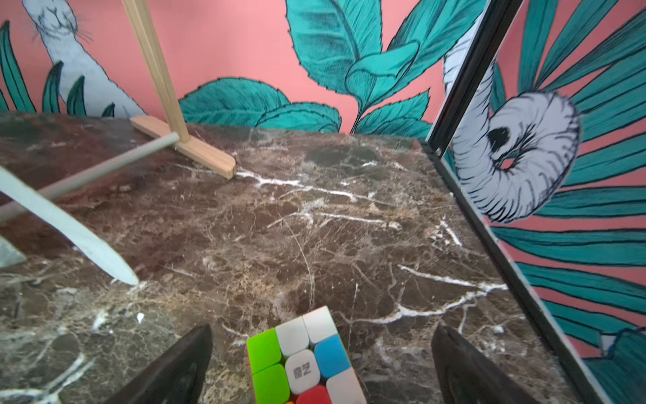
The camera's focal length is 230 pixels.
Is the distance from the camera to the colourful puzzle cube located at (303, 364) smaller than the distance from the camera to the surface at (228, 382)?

Yes.

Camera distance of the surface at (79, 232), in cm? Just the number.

15.9

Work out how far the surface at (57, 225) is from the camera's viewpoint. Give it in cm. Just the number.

15.6

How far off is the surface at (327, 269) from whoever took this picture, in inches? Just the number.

9.5

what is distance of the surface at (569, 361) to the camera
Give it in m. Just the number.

0.233

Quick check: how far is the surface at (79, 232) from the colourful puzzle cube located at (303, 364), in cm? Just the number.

17.7

